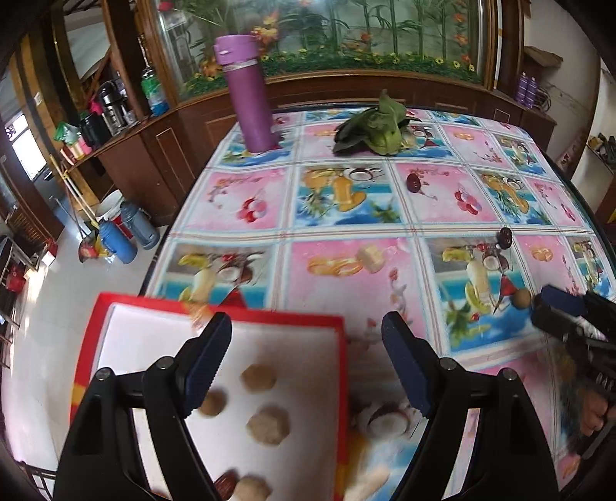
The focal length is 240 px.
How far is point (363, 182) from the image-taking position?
0.303m

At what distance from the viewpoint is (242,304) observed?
0.218 metres

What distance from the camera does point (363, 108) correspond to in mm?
459

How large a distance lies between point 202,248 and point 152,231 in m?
1.387

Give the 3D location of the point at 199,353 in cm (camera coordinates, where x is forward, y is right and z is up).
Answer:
(7.8, -4.0, -3.8)

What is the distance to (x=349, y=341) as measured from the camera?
0.184 metres

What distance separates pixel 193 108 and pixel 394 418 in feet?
4.562

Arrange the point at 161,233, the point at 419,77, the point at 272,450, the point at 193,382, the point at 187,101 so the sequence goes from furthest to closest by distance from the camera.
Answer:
the point at 161,233, the point at 187,101, the point at 419,77, the point at 272,450, the point at 193,382

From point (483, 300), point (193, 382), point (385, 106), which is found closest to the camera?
point (193, 382)

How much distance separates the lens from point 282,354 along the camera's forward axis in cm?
17.8

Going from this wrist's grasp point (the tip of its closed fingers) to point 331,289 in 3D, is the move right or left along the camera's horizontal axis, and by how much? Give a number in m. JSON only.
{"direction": "right", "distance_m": 0.025}

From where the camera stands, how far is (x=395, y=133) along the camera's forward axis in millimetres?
304

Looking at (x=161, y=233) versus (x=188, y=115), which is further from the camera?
(x=161, y=233)

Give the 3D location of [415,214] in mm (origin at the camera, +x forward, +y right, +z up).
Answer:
(258, 132, 48)

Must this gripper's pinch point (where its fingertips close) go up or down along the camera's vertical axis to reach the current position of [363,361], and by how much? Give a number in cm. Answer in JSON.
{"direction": "down", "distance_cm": 5.1}

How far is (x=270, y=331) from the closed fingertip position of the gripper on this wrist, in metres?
0.073

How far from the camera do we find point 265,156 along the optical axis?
0.380 m

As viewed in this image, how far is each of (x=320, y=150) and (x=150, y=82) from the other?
117.3cm

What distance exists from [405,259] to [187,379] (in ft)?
0.703

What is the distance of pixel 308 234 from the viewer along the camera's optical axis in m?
0.258

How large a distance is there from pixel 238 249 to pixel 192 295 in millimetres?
73

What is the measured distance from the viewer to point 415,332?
0.179 m

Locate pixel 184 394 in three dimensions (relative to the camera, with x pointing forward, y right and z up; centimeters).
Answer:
(6.2, -4.1, -4.8)

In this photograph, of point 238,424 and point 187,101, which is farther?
point 187,101

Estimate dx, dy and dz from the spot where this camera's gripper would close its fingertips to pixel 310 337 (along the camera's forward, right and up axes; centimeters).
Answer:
(5.5, 0.5, -3.3)

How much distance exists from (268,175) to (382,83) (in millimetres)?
1003

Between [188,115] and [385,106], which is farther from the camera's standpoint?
[188,115]
